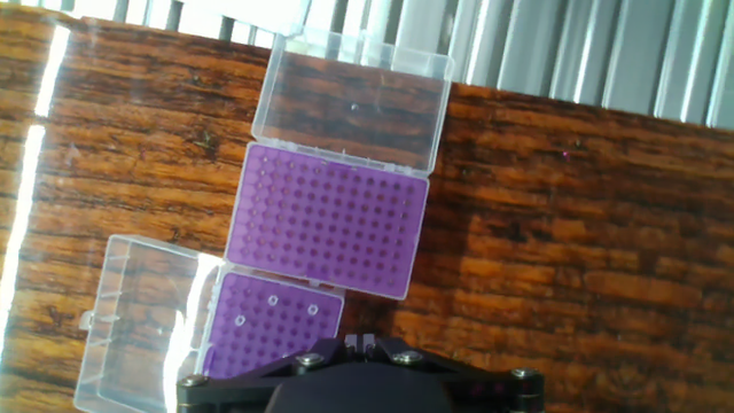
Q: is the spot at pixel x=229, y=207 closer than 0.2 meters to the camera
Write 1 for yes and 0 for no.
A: 0
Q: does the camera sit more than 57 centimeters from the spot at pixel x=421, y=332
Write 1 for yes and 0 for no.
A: 0
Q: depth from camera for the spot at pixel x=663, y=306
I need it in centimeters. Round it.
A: Roughly 38 centimeters
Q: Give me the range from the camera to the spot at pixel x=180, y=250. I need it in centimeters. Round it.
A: Roughly 38 centimeters
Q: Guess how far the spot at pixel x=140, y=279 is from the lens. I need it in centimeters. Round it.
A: Roughly 38 centimeters
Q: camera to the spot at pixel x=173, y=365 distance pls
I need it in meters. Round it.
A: Roughly 0.38 meters
